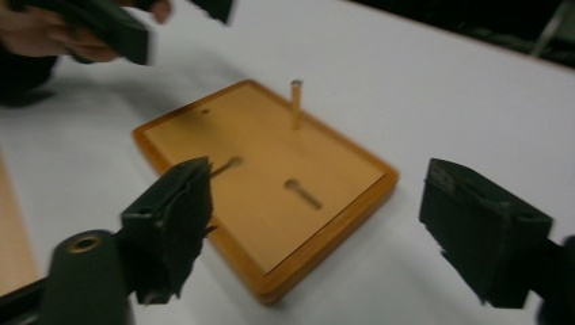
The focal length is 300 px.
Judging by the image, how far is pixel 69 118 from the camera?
0.903ft

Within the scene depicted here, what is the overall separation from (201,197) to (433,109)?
0.27 meters

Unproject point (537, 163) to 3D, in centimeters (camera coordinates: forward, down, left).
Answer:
(23.2, 0.1, -19.9)

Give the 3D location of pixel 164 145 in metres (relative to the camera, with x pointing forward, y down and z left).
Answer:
(0.219, -0.012, 0.091)

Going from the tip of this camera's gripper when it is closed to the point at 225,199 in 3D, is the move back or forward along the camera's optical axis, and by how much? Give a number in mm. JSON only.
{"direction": "forward", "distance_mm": 71}

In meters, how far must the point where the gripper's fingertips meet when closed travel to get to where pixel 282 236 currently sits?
0.06

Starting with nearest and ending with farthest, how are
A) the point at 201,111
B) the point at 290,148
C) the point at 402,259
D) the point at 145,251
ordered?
the point at 145,251, the point at 402,259, the point at 290,148, the point at 201,111

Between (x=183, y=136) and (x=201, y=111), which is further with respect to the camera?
(x=201, y=111)

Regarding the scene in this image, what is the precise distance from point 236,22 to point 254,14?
4.1cm

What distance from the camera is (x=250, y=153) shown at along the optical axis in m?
0.21

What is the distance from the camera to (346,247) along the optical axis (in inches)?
7.22

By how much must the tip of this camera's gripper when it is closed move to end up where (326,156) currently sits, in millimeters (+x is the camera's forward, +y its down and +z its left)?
(97, -11, -19)

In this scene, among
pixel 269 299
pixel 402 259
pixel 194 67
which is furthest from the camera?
pixel 194 67

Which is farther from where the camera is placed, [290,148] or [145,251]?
[290,148]

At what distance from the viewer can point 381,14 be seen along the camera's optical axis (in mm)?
464

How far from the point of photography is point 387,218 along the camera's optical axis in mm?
197

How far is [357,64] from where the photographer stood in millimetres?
348

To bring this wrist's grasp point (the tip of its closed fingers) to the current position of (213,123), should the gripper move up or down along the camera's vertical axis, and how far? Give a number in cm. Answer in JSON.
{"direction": "up", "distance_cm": 3.7}

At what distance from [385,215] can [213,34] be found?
344 mm

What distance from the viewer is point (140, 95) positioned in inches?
11.93

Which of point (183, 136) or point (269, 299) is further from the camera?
point (183, 136)

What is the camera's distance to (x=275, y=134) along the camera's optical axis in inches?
8.90

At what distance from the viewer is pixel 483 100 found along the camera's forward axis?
293 mm

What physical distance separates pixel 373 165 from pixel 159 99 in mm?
221

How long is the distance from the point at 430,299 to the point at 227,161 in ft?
0.49

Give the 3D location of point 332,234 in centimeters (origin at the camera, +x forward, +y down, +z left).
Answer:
(16.6, 4.1, -2.6)

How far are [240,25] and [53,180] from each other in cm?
32.0
